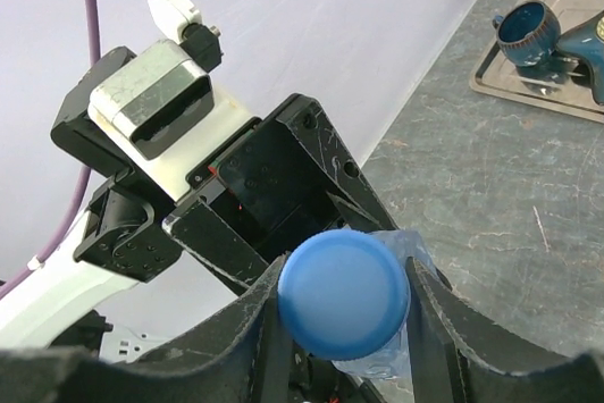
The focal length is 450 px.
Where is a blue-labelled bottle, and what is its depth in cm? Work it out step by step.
Location: (343, 282)
Endpoints: (279, 278), (407, 309)
Apparent size = √((407 − 279)² + (309 − 278)²) = 132 px
Real size ≈ 3.4 cm
Depth = focal length × real size / apparent size = 450 × 3.4 / 132 = 11.6 cm
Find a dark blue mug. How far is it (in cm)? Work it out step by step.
Location: (527, 33)
Endpoints: (516, 7), (542, 62)
Apparent size = √((542 − 516)² + (62 − 7)²) = 61 px
Real size ≈ 9.3 cm
Depth = focal length × real size / apparent size = 450 × 9.3 / 61 = 68.6 cm
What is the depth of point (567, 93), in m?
0.623
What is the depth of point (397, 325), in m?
0.113
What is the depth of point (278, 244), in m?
0.245
